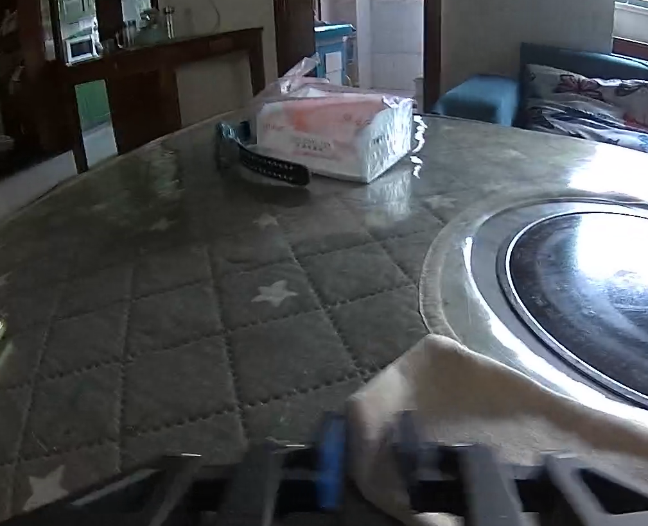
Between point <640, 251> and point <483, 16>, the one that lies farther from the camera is point <483, 16>.
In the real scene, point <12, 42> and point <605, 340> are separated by 4.315 m, point to point.
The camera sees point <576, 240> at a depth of 0.301 m.
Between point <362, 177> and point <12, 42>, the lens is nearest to point <362, 177>.
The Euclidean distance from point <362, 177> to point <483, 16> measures 1.857 m.
